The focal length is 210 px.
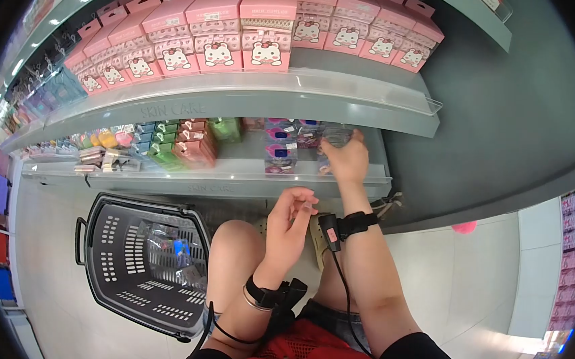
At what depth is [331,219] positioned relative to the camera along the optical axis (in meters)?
0.370

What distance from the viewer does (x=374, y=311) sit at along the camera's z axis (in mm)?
263

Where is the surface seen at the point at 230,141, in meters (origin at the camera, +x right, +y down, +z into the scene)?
(-0.155, -0.104, 0.545)

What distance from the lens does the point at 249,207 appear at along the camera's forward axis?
33.57 inches

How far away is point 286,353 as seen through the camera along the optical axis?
0.877 feet

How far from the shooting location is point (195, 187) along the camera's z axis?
51.2cm

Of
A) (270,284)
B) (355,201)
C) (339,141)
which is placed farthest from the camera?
(339,141)

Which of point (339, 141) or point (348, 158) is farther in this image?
point (339, 141)

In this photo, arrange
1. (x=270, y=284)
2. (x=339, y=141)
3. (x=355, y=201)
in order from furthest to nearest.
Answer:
(x=339, y=141) > (x=355, y=201) > (x=270, y=284)

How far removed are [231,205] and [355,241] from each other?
2.096 ft

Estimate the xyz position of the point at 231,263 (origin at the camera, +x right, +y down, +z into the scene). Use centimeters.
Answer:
(-10.2, 15.2, 34.2)

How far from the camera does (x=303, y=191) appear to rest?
0.327 meters

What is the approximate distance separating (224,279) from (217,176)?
26.8 cm

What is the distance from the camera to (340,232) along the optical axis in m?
0.357

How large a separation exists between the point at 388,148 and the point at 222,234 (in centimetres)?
58.5

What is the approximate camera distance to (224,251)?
0.351m

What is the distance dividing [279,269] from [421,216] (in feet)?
1.492

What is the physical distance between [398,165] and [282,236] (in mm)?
481

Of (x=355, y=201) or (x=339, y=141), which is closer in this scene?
(x=355, y=201)

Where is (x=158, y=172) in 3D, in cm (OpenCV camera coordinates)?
(-35.4, -2.2, 48.8)

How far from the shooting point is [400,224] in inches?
23.36

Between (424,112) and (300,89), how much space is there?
0.801ft
